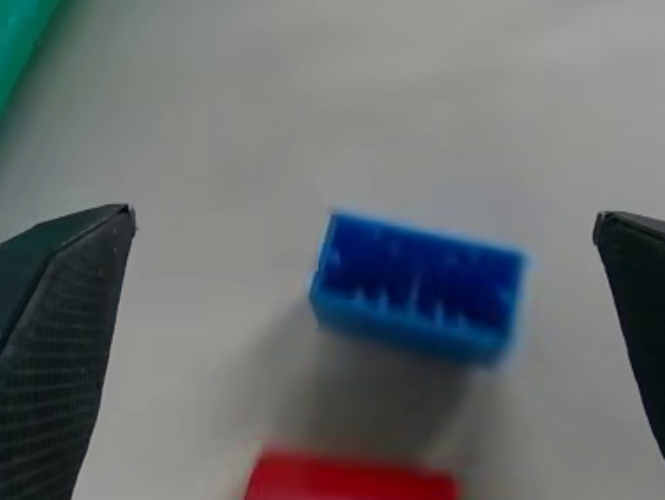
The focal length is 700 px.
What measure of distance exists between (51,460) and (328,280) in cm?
6.1

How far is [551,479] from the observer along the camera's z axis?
115 mm

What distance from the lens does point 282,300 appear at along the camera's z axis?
13.6 centimetres

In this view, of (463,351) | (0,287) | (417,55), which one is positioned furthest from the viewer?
(417,55)

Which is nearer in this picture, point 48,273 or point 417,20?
point 48,273

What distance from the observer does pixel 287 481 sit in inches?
4.49

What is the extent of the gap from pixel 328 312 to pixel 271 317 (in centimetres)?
1.4

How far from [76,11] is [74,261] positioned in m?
0.12

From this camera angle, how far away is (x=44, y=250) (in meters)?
0.07

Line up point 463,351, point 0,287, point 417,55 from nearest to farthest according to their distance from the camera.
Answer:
1. point 0,287
2. point 463,351
3. point 417,55

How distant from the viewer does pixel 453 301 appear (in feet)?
0.39

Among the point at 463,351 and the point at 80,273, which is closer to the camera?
the point at 80,273

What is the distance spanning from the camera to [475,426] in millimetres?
122

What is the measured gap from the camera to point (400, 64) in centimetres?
15.6

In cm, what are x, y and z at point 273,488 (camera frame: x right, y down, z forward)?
(-0.9, 3.8, 11.3)

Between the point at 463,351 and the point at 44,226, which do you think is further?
the point at 463,351

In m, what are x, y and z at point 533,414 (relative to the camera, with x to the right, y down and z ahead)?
(0.034, 0.028, 0.120)

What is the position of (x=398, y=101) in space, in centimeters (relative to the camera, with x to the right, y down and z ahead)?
(1.4, -3.3, 15.1)

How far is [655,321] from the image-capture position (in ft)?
0.29

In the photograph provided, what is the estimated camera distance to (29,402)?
0.07 meters

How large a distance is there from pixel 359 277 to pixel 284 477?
36mm

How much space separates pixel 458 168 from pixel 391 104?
2.2 cm
